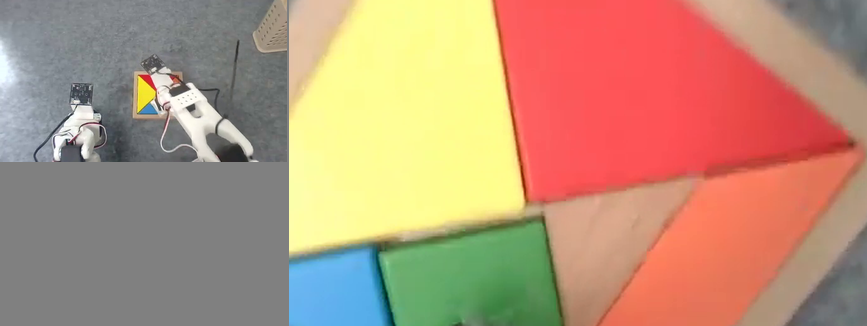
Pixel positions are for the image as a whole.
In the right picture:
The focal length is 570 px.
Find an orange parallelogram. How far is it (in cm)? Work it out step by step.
Pixel: (720, 253)
Edges: (672, 222), (763, 290)
Size in the image = sqrt((763 - 672)^2 + (290 - 222)^2) = 114 px
Physical size: about 2.6 cm
Distance = focal length * physical size / size in the image = 570 * 2.6 / 114 = 13.0 cm
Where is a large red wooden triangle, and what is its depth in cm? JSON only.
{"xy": [632, 62], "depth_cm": 11.4}
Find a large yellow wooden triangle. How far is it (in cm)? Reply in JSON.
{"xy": [394, 125], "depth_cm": 11.6}
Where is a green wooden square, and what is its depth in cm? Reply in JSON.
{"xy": [474, 282], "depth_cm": 12.1}
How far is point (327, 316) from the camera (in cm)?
12.3
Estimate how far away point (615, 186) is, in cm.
11.8
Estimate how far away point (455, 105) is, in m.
0.115
